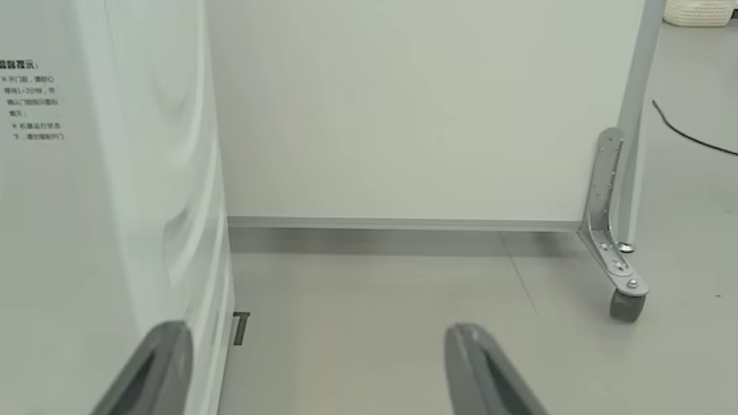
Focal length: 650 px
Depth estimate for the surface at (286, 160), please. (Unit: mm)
about 970 millimeters
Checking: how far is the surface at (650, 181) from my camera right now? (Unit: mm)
about 1386 millimeters
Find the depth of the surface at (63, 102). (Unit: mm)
about 336 millimeters
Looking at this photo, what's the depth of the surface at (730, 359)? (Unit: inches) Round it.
about 34 inches
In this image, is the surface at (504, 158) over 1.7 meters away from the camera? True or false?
false
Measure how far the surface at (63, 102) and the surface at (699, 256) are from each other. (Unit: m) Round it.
about 1.05 meters
